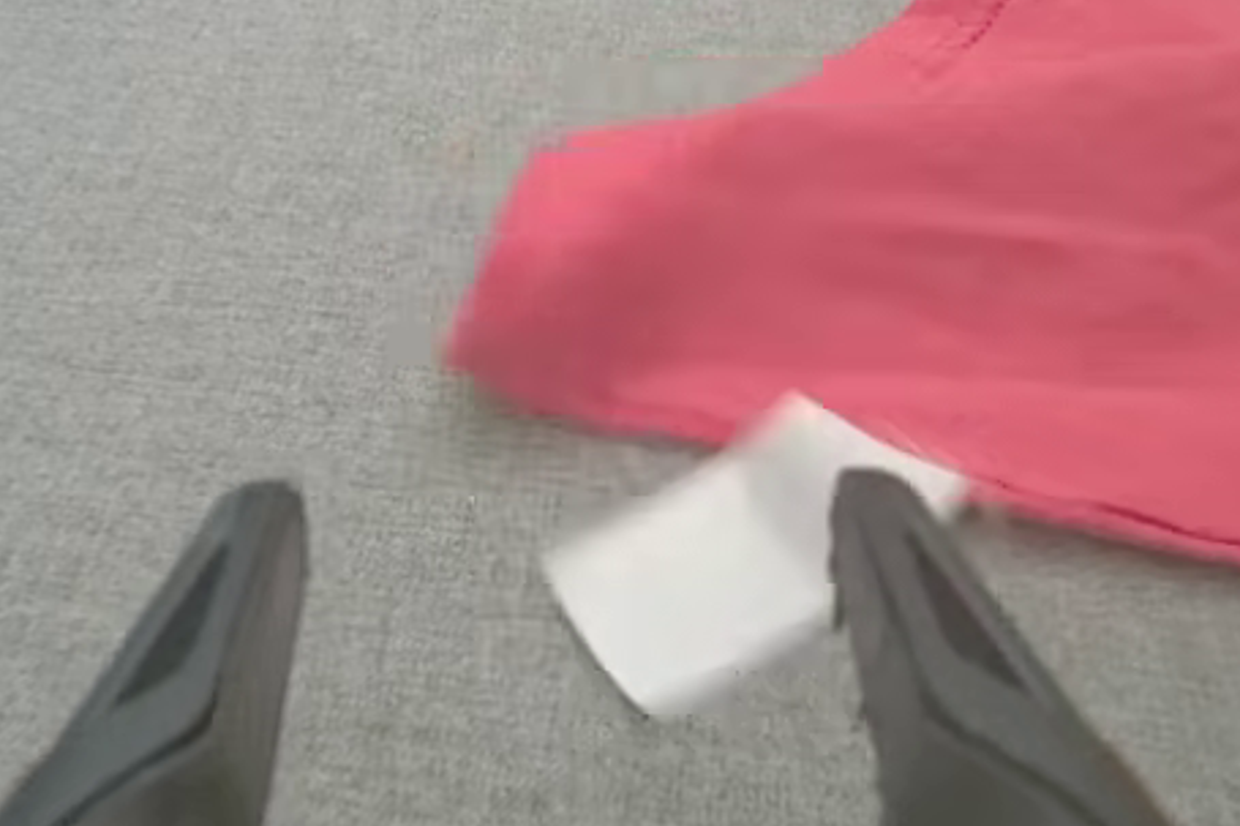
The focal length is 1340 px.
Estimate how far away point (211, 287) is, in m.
0.217
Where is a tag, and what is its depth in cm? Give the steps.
Pixel: (726, 576)
Edge pixels: (708, 458), (820, 635)
Size in the image = √((820 − 708)² + (635 − 458)²) = 209 px
Physical size ≈ 3.1 cm
Distance = focal length × physical size / size in the image = 1340 × 3.1 / 209 = 19.9 cm
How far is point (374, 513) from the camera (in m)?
0.187
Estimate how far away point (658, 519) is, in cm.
18.9
